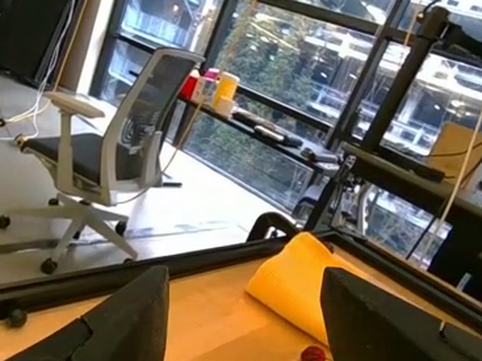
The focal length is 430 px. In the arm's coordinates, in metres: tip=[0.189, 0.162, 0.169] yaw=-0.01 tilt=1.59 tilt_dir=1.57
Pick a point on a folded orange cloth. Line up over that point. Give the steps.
Folded orange cloth: at (300, 282)
Where the gripper would land: below the picture
Error right in the picture ≈ 0.158 m
Error up in the picture ≈ 0.345 m
Picture right, in the arm's axes = (cos(yaw), sin(yaw)) = (cos(-0.01), sin(-0.01)) = (1.000, -0.010)
Picture up, in the arm's axes = (-sin(yaw), cos(yaw)) = (0.010, 1.000)
Move = error right × picture right + error up × picture up = 0.158 × (1.000, -0.010) + 0.345 × (0.010, 1.000) = (0.161, 0.343) m
New position = tip + move = (0.189, 0.162) + (0.161, 0.343) = (0.350, 0.505) m
Distance to move = √(0.161² + 0.343²) = 0.379 m
Lined up already (within 0.02 m)? 0.379 ≥ 0.02, so no
